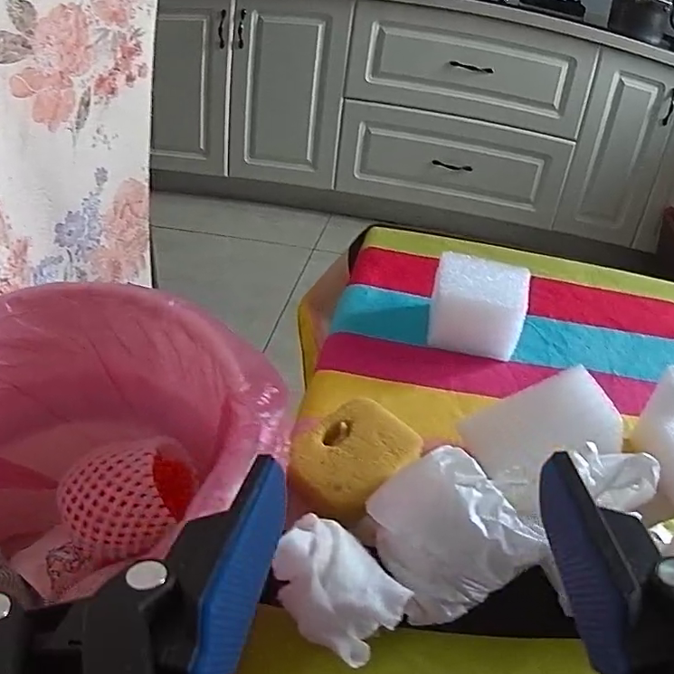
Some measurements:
**With the camera turned upside down around its lens axis, which side of the block seen at (479, 299) would the white tissue seen at (337, 593) be on, left or right?**
Right

**Is pulling the white tissue seen at (337, 593) to the right in the photo a way to move it away from the block seen at (479, 299)?**
No

**Suppose a haze effect is added that grows stronger toward the bottom of the picture; which of the white tissue seen at (337, 593) or the block seen at (479, 299) looks hazier?**
The white tissue

